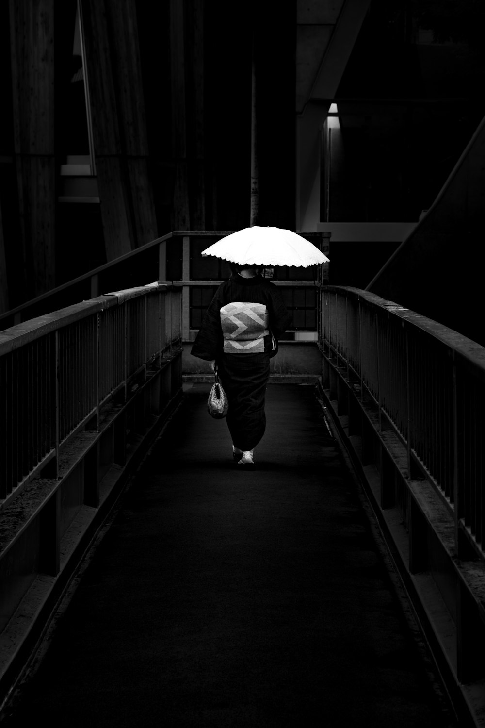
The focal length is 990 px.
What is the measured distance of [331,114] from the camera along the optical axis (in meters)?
25.0

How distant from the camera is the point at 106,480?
272 inches

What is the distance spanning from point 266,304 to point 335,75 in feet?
43.1

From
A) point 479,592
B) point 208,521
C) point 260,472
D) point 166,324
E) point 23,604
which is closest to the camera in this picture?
point 479,592

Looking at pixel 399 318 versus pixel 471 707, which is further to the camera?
pixel 399 318

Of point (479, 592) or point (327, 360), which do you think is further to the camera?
point (327, 360)

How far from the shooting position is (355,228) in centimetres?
2422

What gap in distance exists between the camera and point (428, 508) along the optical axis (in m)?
4.32

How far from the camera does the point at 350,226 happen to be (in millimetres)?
24172

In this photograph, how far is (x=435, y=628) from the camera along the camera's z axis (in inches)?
159

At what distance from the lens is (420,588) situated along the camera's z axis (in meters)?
4.56

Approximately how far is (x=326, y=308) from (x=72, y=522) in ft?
24.1

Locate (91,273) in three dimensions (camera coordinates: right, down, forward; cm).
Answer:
(-235, -142, 1555)

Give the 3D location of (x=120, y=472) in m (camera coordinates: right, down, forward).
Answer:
(-0.88, 0.78, 7.20)

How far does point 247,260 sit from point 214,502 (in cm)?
206

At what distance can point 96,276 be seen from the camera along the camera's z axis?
18328mm

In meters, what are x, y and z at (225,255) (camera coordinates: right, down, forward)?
(-0.13, -0.87, 7.99)

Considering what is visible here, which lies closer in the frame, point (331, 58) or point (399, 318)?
point (399, 318)

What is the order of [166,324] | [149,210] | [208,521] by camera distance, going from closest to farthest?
1. [208,521]
2. [166,324]
3. [149,210]

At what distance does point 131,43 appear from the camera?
18.7 metres

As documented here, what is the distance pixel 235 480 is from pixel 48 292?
8929 millimetres

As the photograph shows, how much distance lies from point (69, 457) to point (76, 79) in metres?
18.4

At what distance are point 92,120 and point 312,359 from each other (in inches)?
319
